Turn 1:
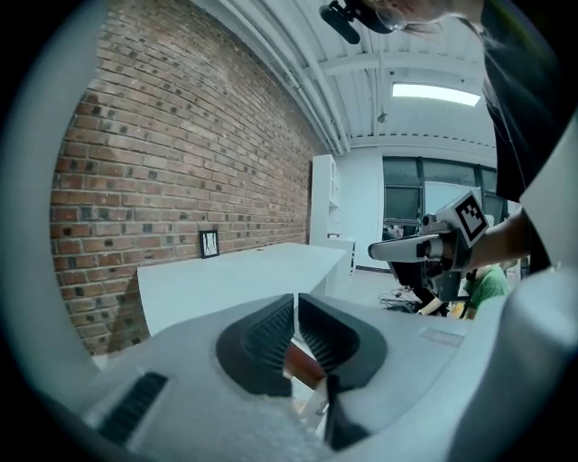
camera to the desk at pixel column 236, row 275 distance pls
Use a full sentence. Looking through the camera, the desk at pixel column 236, row 275 is about 0.524m away.
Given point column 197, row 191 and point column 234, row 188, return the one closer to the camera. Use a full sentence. Looking at point column 197, row 191 and point column 234, row 188, the camera sits closer to point column 197, row 191.
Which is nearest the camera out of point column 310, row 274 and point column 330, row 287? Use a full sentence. Depth-wise, of point column 310, row 274 and point column 330, row 287, the nearer is point column 310, row 274.
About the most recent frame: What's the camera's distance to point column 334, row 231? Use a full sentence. The distance between the camera and point column 334, row 231 comes out to 2.339m.
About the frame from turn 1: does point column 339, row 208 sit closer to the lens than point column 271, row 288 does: no
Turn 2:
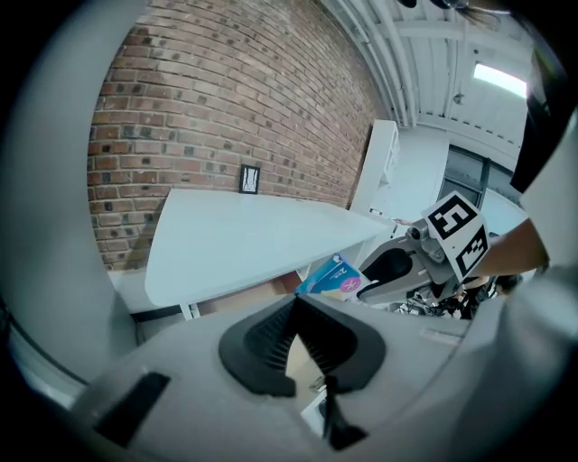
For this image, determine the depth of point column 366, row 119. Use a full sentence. In camera coordinates, point column 366, row 119 has a depth of 1.264m.
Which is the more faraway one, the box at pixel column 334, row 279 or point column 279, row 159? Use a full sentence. Of the box at pixel column 334, row 279 and point column 279, row 159, the more remote from the camera is point column 279, row 159.
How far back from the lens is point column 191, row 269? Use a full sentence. Point column 191, row 269 lies at roughly 0.149m from the camera.
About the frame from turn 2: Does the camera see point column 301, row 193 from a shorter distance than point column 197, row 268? no
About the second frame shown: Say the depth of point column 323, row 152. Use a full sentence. The camera sees point column 323, row 152 at a depth of 1.031m.
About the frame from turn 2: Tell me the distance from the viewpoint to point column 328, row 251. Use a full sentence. The picture puts point column 328, row 251 at a depth of 0.309m.
